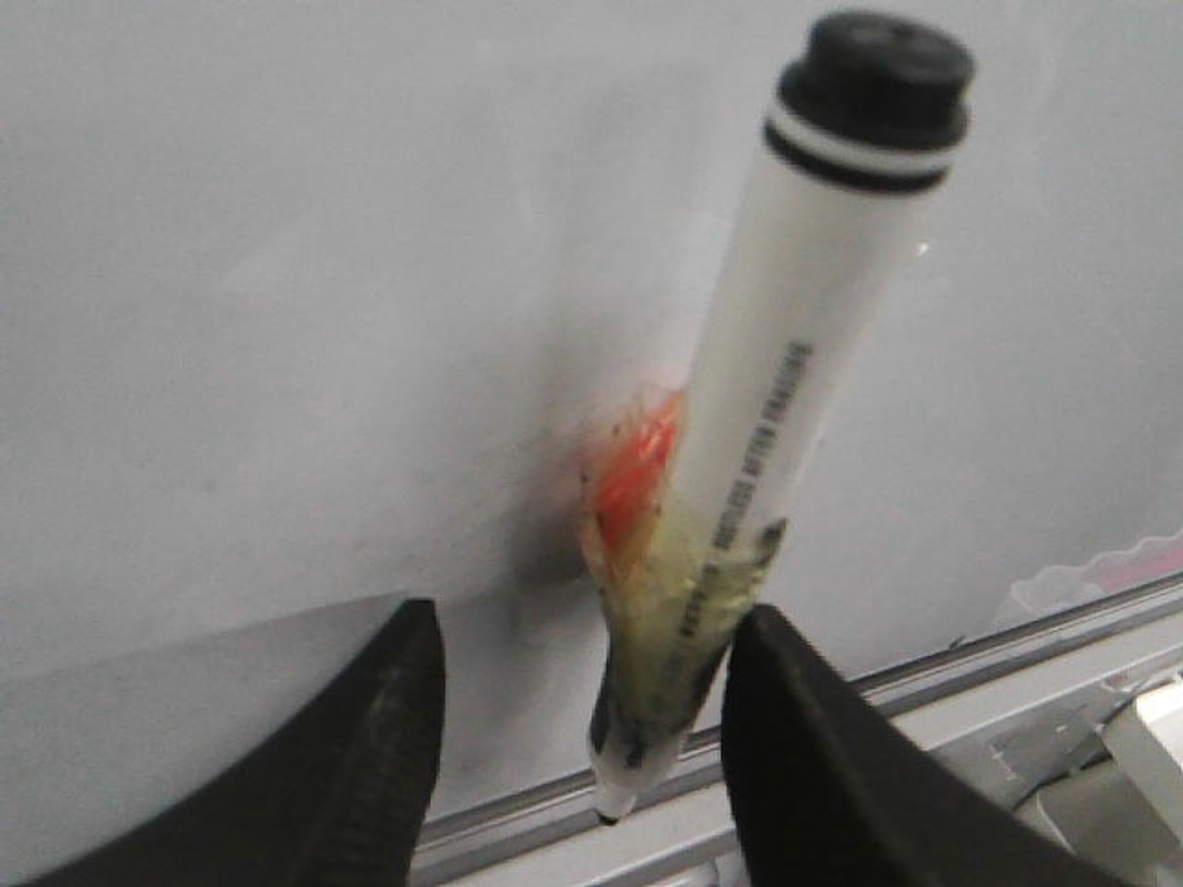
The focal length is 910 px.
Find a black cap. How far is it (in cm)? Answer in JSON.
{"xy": [880, 78], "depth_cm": 6.6}
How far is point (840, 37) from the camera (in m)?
0.067
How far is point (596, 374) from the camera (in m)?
0.114
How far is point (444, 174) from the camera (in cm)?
8.7
